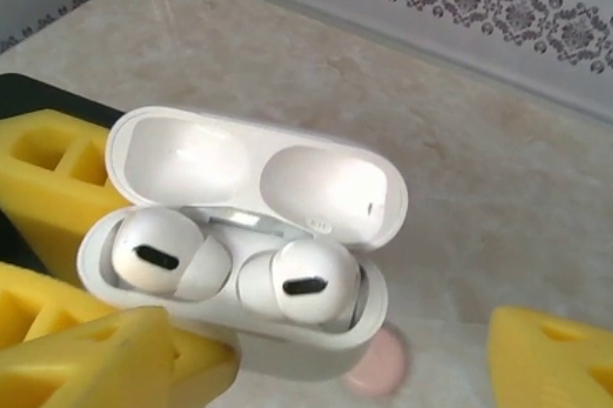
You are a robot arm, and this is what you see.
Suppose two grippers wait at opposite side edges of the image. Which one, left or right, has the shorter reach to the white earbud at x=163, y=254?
left
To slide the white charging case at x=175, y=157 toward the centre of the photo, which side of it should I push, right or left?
left
